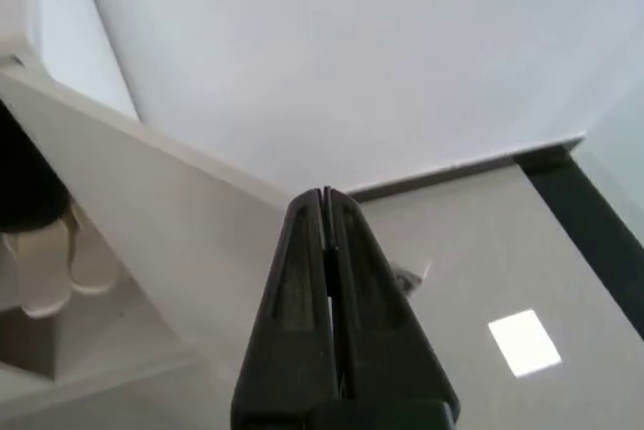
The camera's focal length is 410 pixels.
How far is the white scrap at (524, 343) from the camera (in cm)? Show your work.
Real span ≈ 14.5 cm
Endpoints: (511, 316), (538, 370)
Apparent span = √((538 - 511)² + (370 - 316)²) = 60 px
Distance = focal length · real span / apparent span = 410 · 14.5 / 60 = 99.1 cm
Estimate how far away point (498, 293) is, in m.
1.102
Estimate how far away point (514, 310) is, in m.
1.086
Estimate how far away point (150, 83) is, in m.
0.660
